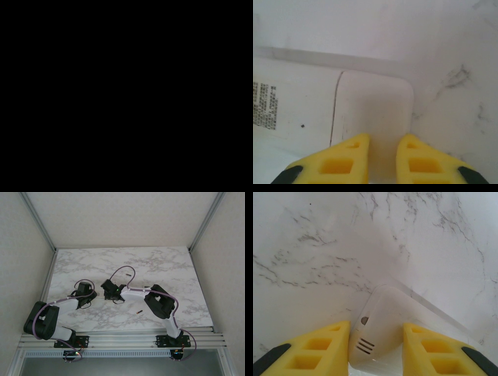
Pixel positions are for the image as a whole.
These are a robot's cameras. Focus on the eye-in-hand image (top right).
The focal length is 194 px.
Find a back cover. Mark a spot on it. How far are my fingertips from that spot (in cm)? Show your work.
Where the fingertips would meet: pixel (381, 147), depth ~ 9.3 cm
Back cover: pixel (372, 101), depth ~ 9.0 cm
Ahead = object depth - fingertip depth = 9.0 - 9.3 = -0.3 cm
Right of the fingertips ~ -0.4 cm
Down from the fingertips ~ -2.3 cm
Total distance = sqrt(ahead**2 + right**2 + down**2) = sqrt((-0.3)**2 + (-0.4)**2 + (-2.3)**2) = 2.4 cm
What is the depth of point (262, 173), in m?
0.12
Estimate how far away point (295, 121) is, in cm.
10.1
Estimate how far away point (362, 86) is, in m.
0.09
